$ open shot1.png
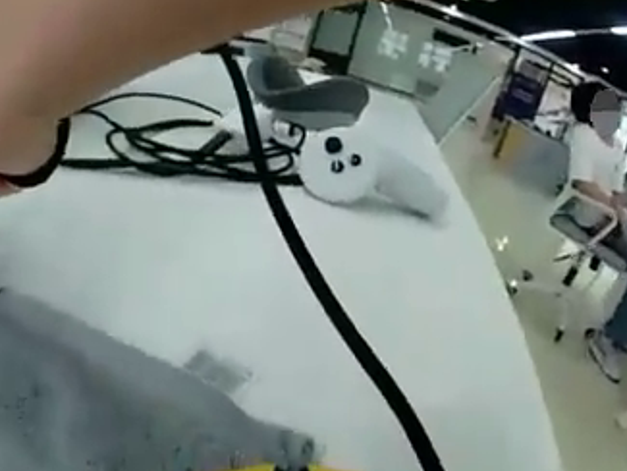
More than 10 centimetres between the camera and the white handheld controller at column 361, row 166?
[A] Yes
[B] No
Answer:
[A] Yes
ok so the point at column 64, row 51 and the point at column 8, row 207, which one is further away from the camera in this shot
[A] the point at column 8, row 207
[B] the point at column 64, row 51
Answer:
[A] the point at column 8, row 207
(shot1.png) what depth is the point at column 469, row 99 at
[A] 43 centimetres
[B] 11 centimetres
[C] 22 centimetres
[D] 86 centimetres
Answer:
[D] 86 centimetres
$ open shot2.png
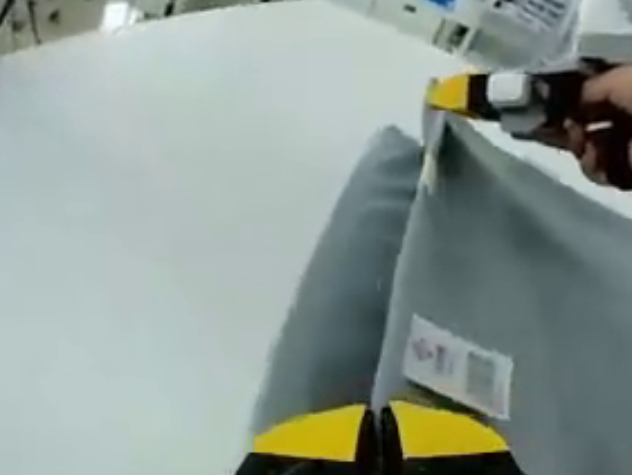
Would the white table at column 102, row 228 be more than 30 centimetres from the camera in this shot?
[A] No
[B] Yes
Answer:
[A] No
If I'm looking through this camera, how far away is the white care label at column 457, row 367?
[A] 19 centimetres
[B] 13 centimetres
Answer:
[A] 19 centimetres
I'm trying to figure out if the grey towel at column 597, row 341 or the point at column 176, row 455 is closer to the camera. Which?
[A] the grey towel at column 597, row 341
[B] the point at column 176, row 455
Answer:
[B] the point at column 176, row 455
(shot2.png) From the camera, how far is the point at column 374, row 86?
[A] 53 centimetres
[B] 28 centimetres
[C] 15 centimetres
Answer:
[A] 53 centimetres
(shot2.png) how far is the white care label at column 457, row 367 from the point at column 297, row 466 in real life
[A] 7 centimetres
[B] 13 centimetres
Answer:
[B] 13 centimetres
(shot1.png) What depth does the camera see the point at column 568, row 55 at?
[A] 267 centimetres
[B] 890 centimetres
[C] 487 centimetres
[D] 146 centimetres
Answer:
[C] 487 centimetres
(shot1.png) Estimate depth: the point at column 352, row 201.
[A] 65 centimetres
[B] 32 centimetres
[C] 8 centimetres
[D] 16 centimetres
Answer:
[B] 32 centimetres
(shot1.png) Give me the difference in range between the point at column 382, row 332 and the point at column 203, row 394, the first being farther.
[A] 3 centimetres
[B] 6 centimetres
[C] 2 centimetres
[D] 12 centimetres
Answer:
[B] 6 centimetres
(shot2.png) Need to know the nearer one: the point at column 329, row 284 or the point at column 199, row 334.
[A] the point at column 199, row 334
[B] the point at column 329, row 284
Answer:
[A] the point at column 199, row 334
